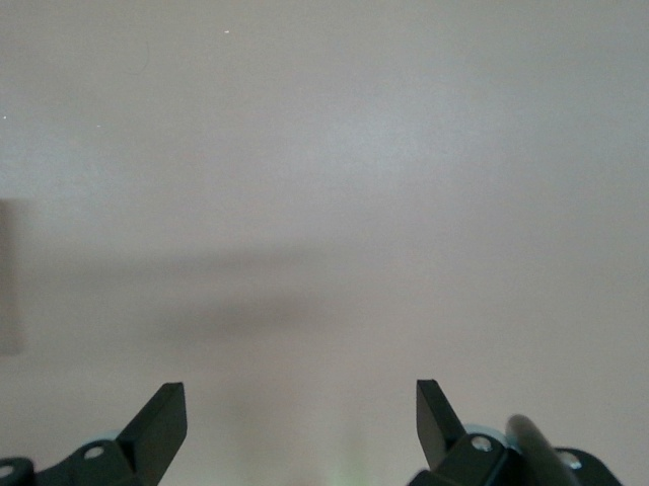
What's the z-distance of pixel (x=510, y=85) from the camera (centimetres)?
Approx. 59.4 centimetres.
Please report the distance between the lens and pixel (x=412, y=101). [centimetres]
Approx. 59.5 centimetres.
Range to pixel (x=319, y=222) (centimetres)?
Approx. 61.8 centimetres.
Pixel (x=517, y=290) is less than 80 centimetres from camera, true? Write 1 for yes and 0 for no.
1
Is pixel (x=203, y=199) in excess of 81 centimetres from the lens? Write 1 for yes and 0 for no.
0
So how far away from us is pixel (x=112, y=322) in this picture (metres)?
Approx. 0.634 metres.
